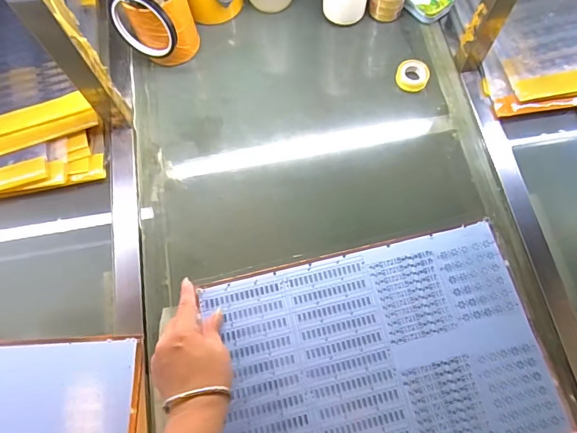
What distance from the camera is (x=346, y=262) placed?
19.88 inches

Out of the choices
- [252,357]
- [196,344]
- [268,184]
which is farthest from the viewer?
[268,184]

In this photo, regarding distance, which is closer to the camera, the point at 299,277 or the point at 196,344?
the point at 196,344

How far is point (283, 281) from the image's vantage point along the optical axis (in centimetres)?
50.0

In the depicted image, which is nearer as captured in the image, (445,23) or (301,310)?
(301,310)

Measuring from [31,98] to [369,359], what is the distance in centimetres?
55.4

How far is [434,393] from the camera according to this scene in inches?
17.86

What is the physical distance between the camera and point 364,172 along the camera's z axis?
0.550 meters

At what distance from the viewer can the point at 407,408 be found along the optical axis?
448mm

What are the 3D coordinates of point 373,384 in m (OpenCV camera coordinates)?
(0.095, 0.187, 0.459)

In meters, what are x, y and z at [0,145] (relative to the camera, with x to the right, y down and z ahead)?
(-0.369, -0.092, 0.558)

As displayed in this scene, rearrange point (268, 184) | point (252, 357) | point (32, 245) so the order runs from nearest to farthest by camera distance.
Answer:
point (252, 357), point (268, 184), point (32, 245)

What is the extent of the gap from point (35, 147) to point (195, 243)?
0.243m

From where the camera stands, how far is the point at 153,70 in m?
0.614

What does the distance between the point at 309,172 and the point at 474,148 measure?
8.84 inches

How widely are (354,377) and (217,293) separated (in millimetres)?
184

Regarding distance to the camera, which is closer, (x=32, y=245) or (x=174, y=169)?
(x=174, y=169)

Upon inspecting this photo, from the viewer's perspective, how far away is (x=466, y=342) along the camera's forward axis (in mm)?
471

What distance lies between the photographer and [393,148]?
556mm

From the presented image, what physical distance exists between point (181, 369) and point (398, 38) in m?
0.538

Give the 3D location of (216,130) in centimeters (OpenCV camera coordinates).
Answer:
(-9.9, -11.8, 57.7)

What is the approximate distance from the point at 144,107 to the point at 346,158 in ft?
0.956

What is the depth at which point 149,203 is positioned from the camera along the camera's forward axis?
1.792 feet
